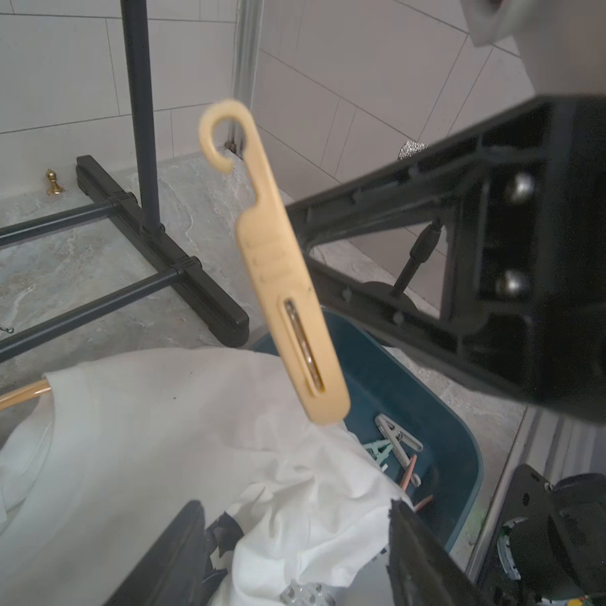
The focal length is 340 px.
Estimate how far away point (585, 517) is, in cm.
26.7
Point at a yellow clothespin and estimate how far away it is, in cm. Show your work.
Pixel: (284, 263)
Endpoints: (247, 273), (302, 253)
Apparent size = √((302 − 247)² + (273 − 253)²) = 59 px
Real size ≈ 1.4 cm
Distance from the camera = focal length × real size / apparent size = 340 × 1.4 / 59 = 8.1 cm
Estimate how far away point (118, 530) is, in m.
0.182
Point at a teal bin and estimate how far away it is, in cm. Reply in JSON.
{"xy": [451, 419], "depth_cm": 35.8}
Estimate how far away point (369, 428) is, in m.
0.392
